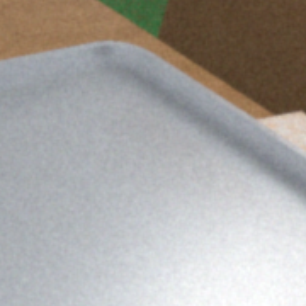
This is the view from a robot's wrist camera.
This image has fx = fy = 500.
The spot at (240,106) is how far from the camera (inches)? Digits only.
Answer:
19.1
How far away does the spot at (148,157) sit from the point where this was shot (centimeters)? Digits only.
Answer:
37.1
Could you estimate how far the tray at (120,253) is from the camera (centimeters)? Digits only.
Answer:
28.4
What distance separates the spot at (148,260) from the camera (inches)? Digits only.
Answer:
11.3
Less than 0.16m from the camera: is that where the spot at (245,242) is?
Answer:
Nope
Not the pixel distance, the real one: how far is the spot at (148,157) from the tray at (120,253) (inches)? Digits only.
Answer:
4.1
